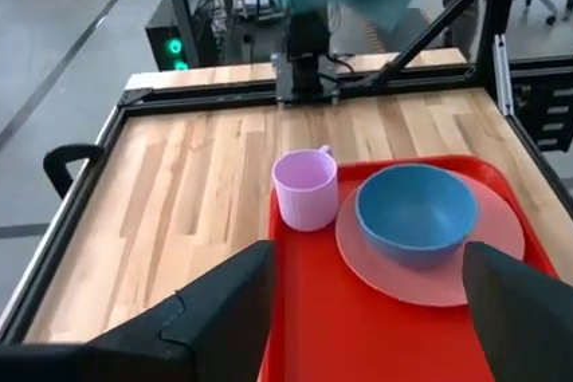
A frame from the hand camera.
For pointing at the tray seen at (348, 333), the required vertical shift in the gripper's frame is down.
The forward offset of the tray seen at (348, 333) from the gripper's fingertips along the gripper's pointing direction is 0.314 meters.
